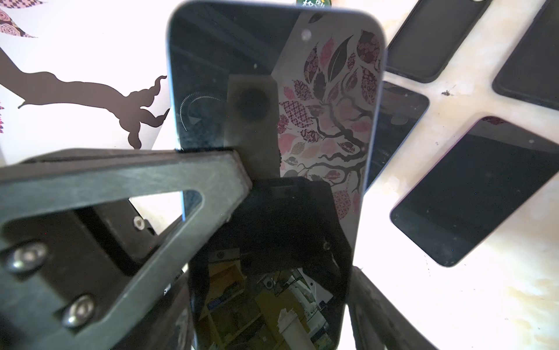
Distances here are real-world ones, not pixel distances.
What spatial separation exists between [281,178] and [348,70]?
4.2 cm

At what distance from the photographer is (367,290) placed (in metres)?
0.077

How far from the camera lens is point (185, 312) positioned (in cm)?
8.0

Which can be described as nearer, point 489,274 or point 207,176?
point 207,176

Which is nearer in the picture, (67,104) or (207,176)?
(207,176)

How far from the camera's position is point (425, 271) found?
20.9 cm

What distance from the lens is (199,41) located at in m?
0.060

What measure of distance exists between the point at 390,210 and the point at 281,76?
234 millimetres

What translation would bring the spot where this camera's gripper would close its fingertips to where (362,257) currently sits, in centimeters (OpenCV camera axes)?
(11.3, 5.3, 14.4)

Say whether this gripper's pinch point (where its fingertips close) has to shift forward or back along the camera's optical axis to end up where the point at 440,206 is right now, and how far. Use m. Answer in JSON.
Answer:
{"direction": "forward", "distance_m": 0.116}

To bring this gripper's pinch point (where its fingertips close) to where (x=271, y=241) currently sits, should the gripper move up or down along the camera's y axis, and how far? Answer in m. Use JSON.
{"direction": "up", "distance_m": 0.021}

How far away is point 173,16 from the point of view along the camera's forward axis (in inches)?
2.26

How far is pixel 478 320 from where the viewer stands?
0.604 feet

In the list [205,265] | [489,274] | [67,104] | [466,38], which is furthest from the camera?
[67,104]

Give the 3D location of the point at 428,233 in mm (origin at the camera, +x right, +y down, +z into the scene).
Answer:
(168, 68, 210)

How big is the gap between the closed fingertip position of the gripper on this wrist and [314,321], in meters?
0.030

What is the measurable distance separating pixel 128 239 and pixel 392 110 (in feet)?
0.950

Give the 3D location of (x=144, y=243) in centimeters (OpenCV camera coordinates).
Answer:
(-5.9, 3.4, 9.2)

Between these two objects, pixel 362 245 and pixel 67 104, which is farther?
pixel 67 104

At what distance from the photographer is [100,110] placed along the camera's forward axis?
466mm

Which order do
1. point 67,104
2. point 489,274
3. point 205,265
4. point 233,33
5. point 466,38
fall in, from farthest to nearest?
point 67,104, point 466,38, point 489,274, point 205,265, point 233,33

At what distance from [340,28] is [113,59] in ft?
1.908

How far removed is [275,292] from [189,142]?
7.2 cm

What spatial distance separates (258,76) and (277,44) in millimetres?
11

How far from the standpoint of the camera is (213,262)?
0.081 metres

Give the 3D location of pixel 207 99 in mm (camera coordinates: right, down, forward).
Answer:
(-21, -20, 64)

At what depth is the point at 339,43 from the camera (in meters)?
0.062
